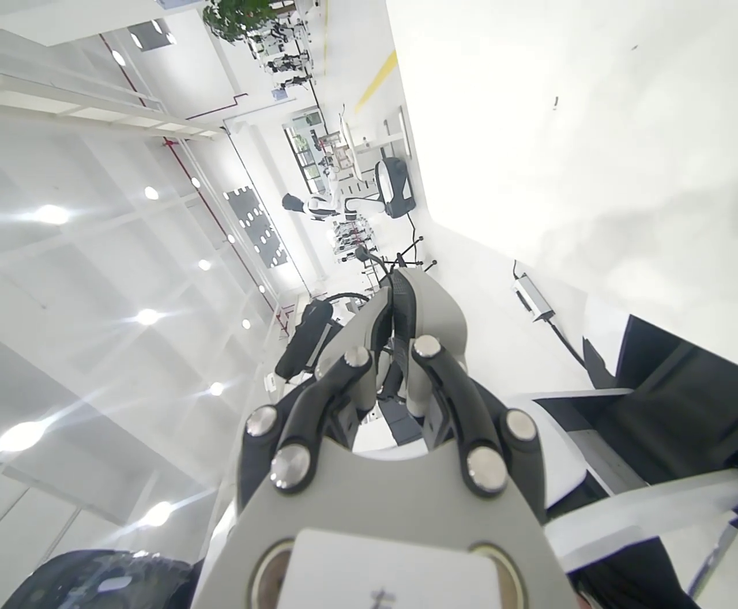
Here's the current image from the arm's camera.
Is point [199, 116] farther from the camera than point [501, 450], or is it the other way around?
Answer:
point [199, 116]
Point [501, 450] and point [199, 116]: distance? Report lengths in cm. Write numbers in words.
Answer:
eight hundred twenty centimetres
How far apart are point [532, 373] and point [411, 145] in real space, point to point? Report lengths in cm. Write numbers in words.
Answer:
two hundred thirty-five centimetres
